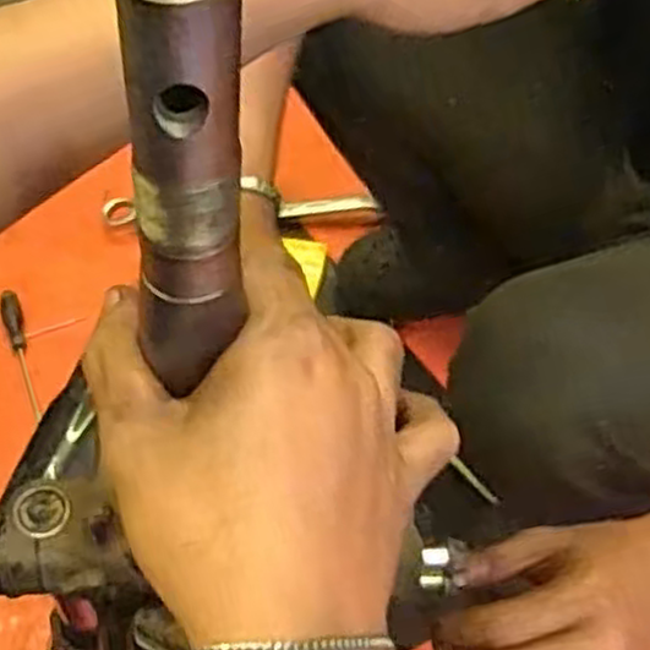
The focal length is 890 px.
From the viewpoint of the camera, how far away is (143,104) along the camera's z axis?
0.180 meters

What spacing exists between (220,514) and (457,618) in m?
0.210

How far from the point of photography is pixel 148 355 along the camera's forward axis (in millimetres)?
257

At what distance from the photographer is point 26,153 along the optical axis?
311 mm

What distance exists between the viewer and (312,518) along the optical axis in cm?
22.7

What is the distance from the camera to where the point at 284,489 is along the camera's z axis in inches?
9.00

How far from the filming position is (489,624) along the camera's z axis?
0.395m

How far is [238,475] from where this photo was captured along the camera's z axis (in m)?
0.229

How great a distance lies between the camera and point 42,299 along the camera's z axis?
41.55 inches

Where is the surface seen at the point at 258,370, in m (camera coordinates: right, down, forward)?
(-0.018, 0.013, 0.240)

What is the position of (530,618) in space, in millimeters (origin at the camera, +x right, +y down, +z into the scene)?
(87, 128, 396)

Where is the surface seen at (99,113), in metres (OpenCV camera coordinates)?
(-0.081, -0.075, 0.315)

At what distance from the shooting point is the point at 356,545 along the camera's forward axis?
0.236 metres
